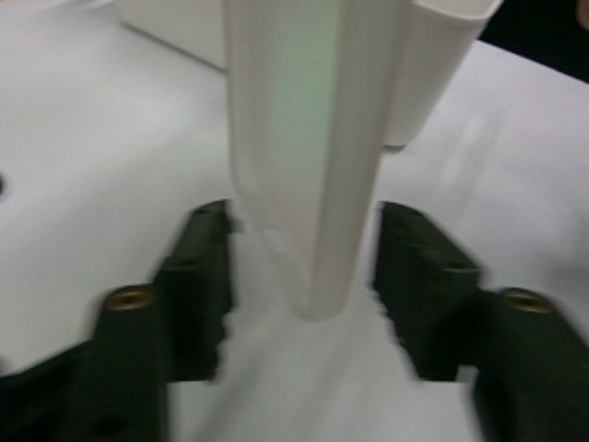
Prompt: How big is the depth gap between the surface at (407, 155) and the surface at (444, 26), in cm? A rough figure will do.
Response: 8 centimeters

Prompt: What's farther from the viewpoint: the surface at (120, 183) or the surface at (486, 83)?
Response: the surface at (486, 83)

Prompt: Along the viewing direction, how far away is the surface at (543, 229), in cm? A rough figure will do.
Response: 26 centimeters

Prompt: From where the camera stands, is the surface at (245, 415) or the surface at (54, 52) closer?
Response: the surface at (245, 415)

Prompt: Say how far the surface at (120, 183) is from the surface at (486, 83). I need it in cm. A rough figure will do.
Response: 32 centimeters

